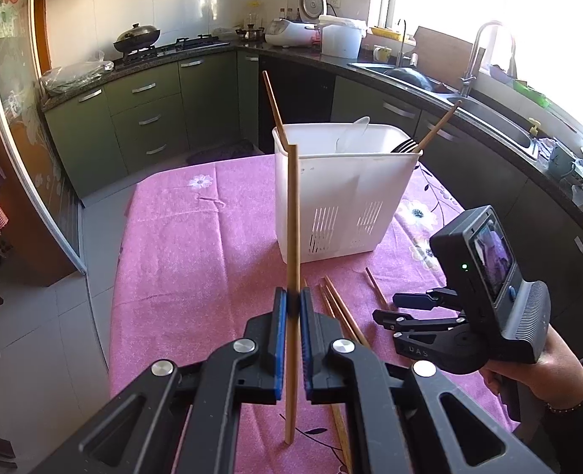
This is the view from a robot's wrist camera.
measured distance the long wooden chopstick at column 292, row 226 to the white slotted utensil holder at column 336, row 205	14.6 centimetres.
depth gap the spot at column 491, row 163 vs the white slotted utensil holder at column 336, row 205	31.4 centimetres.
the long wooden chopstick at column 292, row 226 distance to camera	11.9 centimetres.
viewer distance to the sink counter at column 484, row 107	78.4 centimetres.
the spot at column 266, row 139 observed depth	159.3 centimetres.
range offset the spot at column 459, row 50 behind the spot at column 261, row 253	47.4 centimetres.
